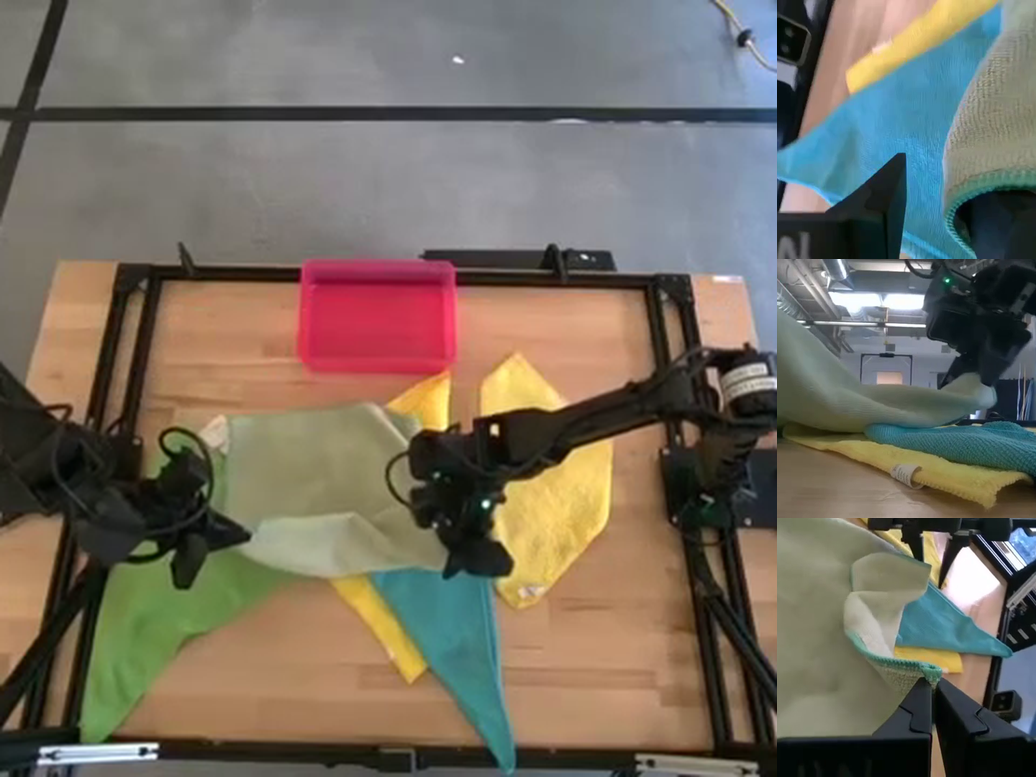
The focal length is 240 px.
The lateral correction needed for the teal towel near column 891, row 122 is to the left.
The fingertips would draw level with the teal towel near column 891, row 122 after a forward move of 7.2 cm.
